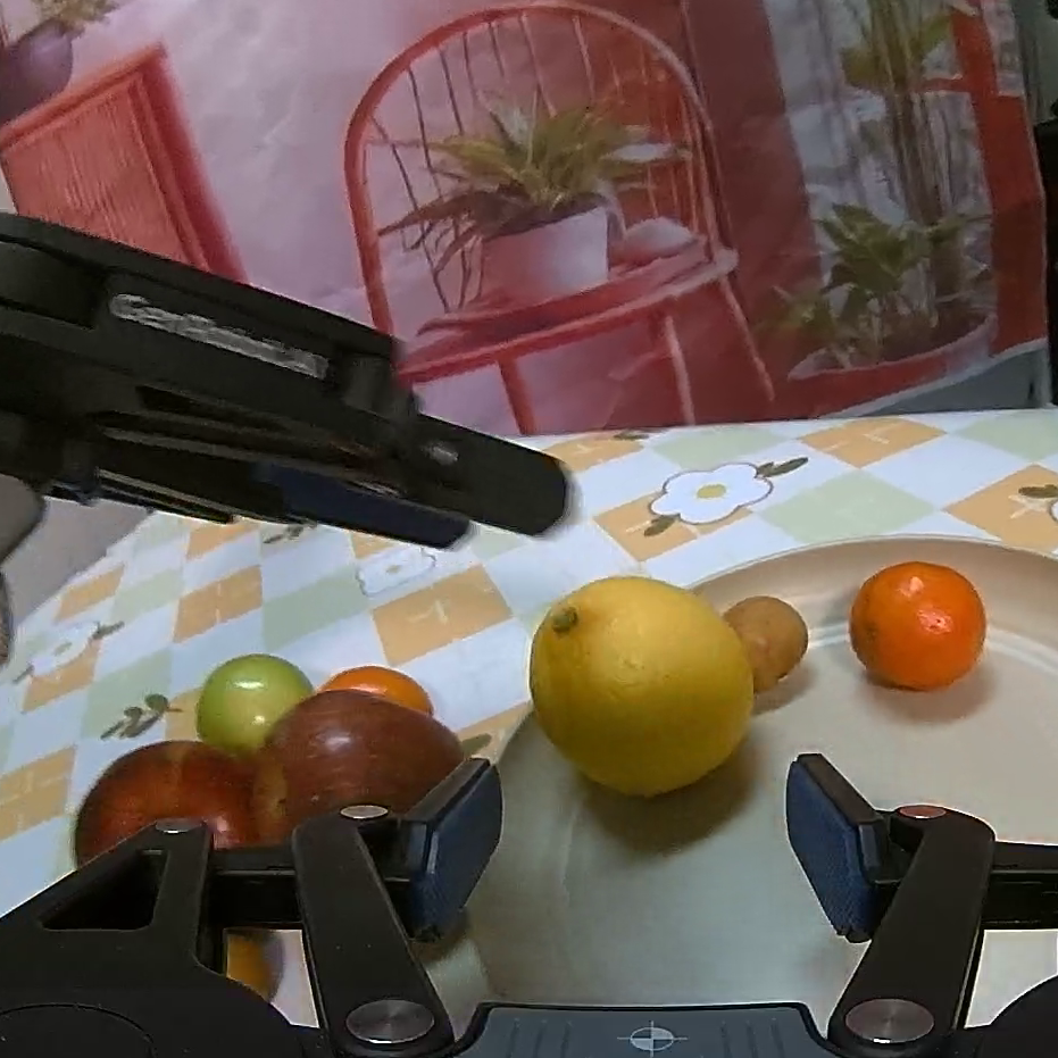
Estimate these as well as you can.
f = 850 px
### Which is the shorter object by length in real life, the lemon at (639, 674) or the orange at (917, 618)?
the orange

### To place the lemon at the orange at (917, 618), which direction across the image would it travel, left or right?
right

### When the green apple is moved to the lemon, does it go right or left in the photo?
right

